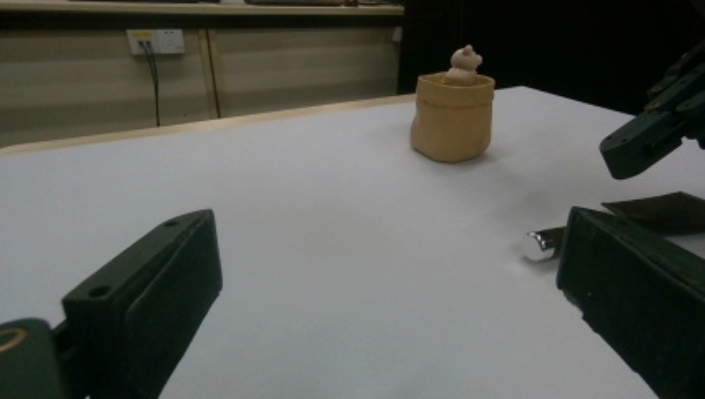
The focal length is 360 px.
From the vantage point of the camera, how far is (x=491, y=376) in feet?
0.546

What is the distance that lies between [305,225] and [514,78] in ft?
3.302

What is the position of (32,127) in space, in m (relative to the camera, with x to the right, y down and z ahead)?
(-1.044, -0.238, 1.167)

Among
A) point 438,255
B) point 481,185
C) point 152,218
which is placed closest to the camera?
point 438,255

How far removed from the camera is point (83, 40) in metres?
1.139

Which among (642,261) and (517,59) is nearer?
(642,261)

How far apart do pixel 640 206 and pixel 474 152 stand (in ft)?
0.481

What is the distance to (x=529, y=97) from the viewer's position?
0.601 metres

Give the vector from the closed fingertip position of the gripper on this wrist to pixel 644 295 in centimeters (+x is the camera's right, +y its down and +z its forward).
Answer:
(4.3, 1.0, -4.9)

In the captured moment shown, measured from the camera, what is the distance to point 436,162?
0.370 meters

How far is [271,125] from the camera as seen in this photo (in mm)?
438

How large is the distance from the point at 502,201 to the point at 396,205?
0.093 meters

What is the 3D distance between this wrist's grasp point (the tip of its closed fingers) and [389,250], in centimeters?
13.4

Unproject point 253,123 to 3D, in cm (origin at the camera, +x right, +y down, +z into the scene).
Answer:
(-12.1, -9.3, 43.8)

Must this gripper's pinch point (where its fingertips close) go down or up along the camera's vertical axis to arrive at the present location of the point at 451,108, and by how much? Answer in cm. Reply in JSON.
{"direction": "up", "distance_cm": 9.3}

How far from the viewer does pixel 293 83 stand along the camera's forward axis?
156.4 cm

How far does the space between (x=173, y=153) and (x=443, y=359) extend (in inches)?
12.39

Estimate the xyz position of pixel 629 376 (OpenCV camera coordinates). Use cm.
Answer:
(13.1, 8.3, 16.9)

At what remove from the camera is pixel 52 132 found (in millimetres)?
1201

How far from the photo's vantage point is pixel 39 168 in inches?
12.65

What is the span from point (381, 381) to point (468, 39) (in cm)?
124.4

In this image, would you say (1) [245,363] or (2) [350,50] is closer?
(1) [245,363]

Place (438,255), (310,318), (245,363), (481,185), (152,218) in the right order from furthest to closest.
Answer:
(481,185), (152,218), (438,255), (310,318), (245,363)

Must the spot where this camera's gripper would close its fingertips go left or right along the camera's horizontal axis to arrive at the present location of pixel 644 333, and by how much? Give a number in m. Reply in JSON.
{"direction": "right", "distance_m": 0.044}

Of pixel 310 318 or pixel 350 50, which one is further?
pixel 350 50

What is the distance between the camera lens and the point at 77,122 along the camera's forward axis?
4.022 feet
